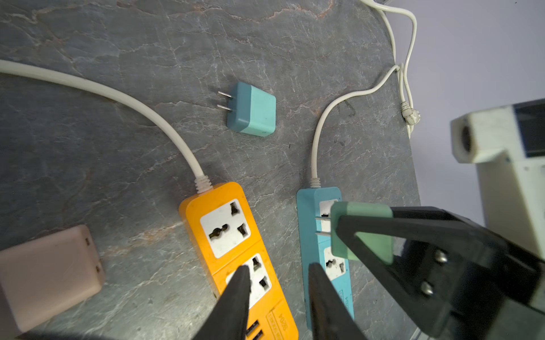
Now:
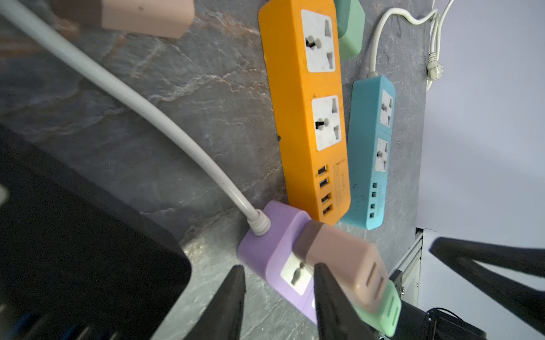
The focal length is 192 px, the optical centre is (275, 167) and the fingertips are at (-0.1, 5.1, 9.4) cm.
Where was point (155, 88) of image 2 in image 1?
[88, 325]
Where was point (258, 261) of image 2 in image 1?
out of view
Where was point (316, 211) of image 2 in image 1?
out of view
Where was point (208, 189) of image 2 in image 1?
out of view
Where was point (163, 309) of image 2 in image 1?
out of view
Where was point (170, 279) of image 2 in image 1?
out of view
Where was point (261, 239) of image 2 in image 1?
out of view
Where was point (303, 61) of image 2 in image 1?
[209, 254]
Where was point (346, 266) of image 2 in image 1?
out of view
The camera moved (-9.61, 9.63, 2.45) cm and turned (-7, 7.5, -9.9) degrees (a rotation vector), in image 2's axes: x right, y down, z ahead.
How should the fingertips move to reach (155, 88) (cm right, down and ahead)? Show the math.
Match in image 1: (88, 325)
Lens distortion: small, but non-square pixels can throw off triangulation
Depth by eye: about 9.5 cm
Right of the camera: about -6.0 cm
Down from the camera: about -3.7 cm
From the fingertips = (right, down, depth) - fingertips = (-6.0, -3.7, 9.5) - (-0.1, 5.1, 9.4) = (-5.9, -8.8, 0.1) cm
Would the fingertips close on that exact spot? no
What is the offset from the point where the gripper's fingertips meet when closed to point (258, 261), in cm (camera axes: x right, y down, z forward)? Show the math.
Match in image 1: out of view, so can't triangulate
Depth by eye: about 11.8 cm
Right of the camera: about -1.1 cm
Down from the camera: about 5.4 cm
From the fingertips = (right, down, depth) - fingertips = (-1.1, 5.4, 11.8) - (-0.1, 5.1, 9.4) = (-1.0, 0.3, 2.4) cm
Would the fingertips close on that exact spot? no
